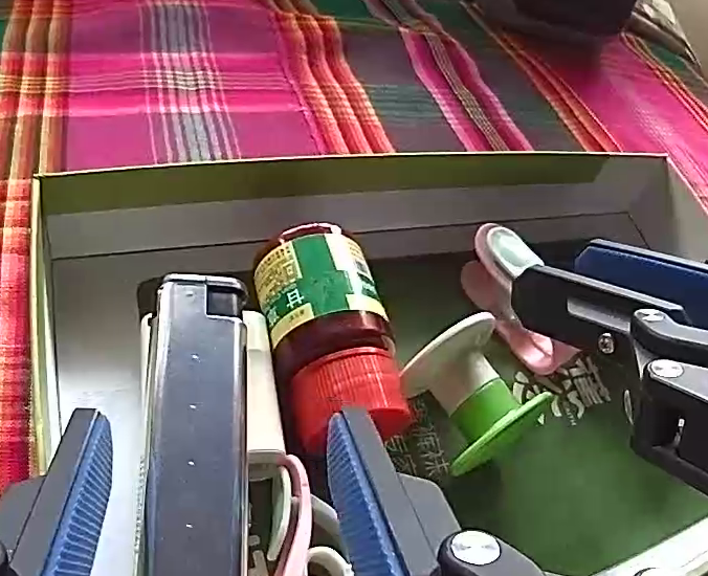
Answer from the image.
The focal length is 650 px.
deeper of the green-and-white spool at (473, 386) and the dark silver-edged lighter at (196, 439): the green-and-white spool
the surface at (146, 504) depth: 0.120 m
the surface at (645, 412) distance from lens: 0.119 m
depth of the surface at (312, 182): 0.194 m
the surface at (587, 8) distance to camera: 0.365 m
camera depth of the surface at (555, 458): 0.188 m
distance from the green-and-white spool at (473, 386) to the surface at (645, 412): 0.054 m
